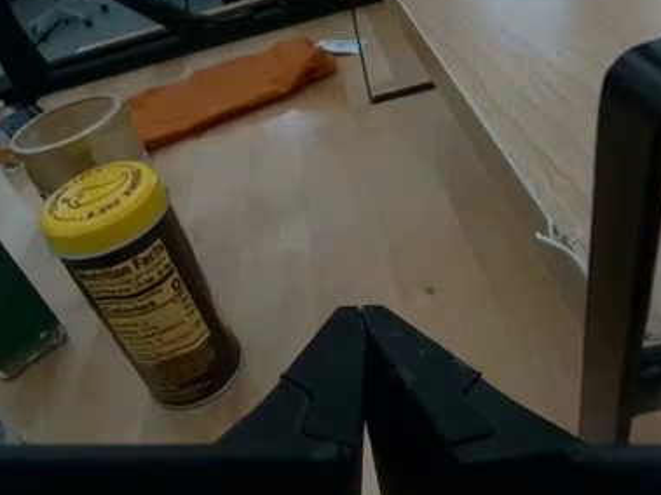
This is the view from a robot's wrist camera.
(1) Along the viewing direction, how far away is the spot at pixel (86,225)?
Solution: 0.203 m
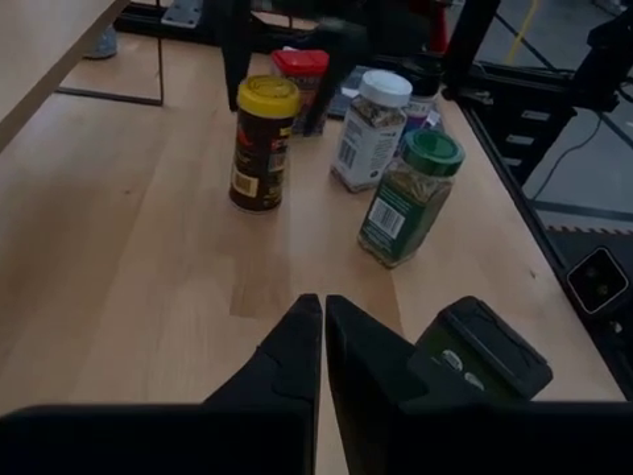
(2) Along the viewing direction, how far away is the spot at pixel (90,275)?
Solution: 0.297 m
